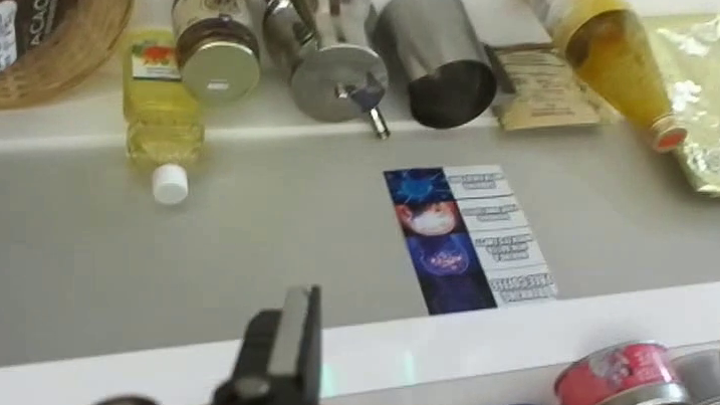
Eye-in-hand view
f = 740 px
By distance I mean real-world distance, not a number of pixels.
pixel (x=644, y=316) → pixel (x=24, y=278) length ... 50.2 cm
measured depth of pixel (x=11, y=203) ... 68.6 cm
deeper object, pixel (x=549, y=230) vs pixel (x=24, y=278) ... Pixel (x=549, y=230)
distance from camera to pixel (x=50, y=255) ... 65.7 cm
